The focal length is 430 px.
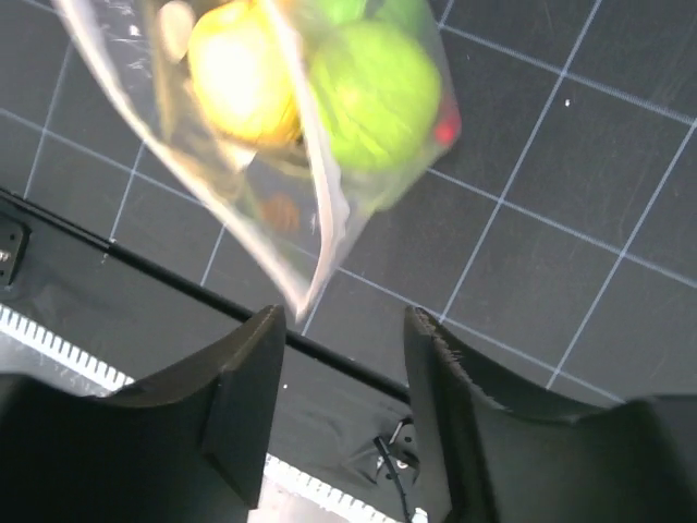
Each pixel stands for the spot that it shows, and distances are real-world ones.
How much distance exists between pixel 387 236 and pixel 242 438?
28.3 cm

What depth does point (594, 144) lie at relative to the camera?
1.088 ft

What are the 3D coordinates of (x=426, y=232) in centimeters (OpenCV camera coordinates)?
(6.4, -2.4, 36.1)

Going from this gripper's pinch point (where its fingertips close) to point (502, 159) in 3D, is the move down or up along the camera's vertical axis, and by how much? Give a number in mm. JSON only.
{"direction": "up", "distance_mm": 100}

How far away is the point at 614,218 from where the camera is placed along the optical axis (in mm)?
334

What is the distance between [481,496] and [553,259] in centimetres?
31.5

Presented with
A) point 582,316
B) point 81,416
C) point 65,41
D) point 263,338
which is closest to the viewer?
point 81,416

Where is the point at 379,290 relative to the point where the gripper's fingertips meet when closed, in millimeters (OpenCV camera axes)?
(28, 8, 224)

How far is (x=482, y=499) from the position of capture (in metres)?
0.069

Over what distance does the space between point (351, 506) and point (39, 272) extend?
15.11 inches

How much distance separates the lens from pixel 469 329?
0.363 m

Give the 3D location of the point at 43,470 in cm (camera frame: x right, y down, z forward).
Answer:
(-2.9, 2.0, 4.0)

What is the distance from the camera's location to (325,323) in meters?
0.385

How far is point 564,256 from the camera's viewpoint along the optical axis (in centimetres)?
34.4

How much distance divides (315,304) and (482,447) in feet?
1.061

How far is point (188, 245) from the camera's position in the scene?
40.0cm

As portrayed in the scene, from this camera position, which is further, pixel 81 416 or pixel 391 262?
pixel 391 262

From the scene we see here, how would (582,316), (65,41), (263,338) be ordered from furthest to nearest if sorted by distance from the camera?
(65,41), (582,316), (263,338)

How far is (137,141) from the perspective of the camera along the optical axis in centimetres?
39.9

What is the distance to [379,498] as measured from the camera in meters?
0.388

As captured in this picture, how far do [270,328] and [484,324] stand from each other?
27.6 cm

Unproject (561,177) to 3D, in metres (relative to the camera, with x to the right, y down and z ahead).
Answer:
(0.169, -0.067, 0.338)

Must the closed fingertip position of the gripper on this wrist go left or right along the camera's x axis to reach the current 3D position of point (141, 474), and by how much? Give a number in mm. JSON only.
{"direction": "left", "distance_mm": 25}

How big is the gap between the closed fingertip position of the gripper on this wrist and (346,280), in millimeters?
228

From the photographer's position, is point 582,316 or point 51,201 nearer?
point 582,316

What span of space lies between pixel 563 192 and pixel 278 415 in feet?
1.037

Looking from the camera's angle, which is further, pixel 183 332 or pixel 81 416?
pixel 183 332
